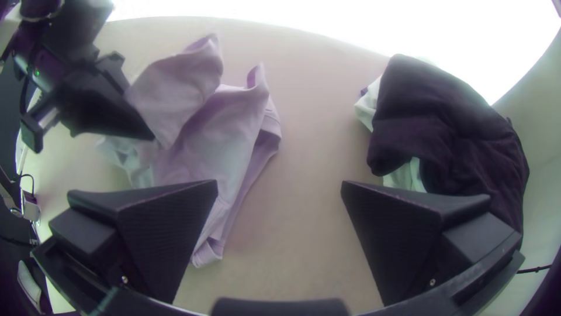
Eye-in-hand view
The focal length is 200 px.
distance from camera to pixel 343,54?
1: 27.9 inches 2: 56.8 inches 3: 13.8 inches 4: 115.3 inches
3
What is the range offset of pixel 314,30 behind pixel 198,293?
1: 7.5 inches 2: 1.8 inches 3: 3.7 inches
1
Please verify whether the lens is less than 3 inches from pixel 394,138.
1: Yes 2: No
2
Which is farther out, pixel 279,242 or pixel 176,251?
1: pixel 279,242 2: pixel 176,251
1
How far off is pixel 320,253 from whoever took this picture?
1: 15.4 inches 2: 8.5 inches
2
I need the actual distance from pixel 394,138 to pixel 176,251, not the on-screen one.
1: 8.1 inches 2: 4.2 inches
1
